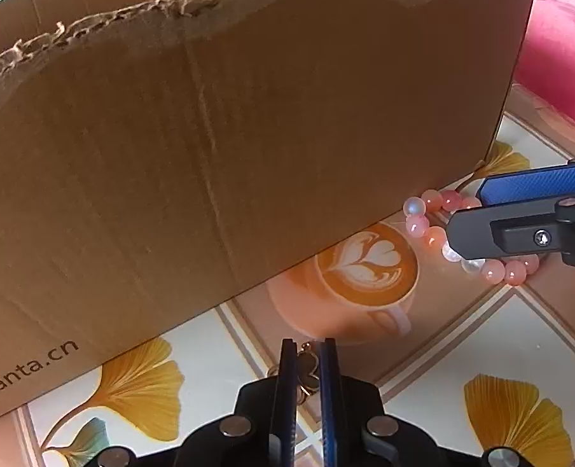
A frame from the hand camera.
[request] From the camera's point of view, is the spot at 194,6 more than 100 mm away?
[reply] no
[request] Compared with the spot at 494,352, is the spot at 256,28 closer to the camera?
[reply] yes
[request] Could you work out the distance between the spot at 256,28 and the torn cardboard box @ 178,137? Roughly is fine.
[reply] 31 mm
